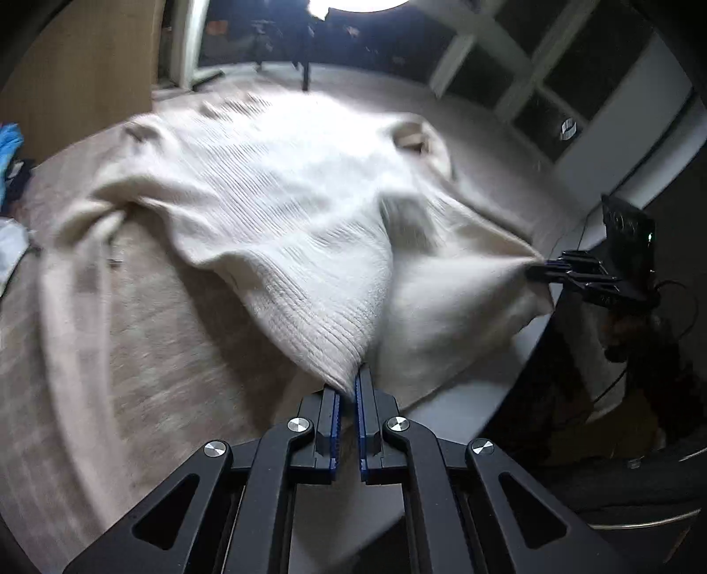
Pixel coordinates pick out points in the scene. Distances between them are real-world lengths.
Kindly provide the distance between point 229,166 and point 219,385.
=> 8.9 inches
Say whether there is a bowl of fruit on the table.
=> No
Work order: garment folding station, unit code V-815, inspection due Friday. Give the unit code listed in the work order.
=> V-815
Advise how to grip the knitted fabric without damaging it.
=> Gently, without snagging the knit
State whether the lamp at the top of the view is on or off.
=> On
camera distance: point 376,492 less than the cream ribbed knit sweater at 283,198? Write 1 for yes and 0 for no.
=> 1
